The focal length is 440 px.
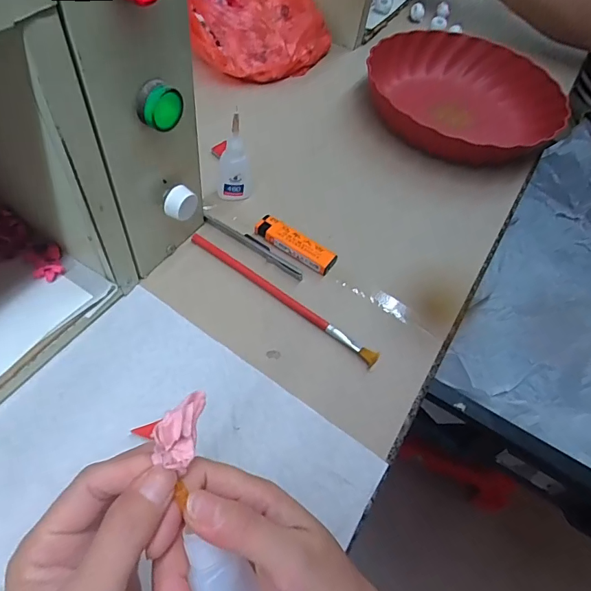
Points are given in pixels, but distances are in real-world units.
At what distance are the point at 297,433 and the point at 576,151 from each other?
71.9cm

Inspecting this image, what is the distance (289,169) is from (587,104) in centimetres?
57.8

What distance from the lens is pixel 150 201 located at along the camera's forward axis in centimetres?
33.3

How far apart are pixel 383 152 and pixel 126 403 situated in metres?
0.378

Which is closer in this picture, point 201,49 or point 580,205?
point 201,49

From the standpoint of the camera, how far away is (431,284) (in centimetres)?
43.4

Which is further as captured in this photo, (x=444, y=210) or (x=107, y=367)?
(x=444, y=210)

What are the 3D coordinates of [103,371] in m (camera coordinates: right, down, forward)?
(-0.144, 0.057, 0.328)

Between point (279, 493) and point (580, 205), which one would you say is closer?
point (279, 493)

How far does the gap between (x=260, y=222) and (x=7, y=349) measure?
0.742ft

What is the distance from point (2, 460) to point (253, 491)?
193 mm

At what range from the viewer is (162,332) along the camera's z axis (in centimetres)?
35.0

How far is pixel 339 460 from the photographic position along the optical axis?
311 mm

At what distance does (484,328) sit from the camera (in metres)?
0.674

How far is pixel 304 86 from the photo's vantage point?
0.531 m

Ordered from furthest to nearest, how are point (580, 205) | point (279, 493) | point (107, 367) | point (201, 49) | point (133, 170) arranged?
point (580, 205), point (201, 49), point (107, 367), point (133, 170), point (279, 493)

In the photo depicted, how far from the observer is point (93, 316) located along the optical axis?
13.43 inches

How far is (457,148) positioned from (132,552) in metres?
0.453

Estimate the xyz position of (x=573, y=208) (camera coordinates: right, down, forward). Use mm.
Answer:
(501, -157, 791)

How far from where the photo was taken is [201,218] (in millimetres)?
408

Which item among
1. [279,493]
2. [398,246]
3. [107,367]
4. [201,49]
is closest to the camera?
[279,493]

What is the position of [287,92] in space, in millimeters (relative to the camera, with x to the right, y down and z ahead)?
(-10, -245, 529)

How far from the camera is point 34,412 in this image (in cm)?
30.7
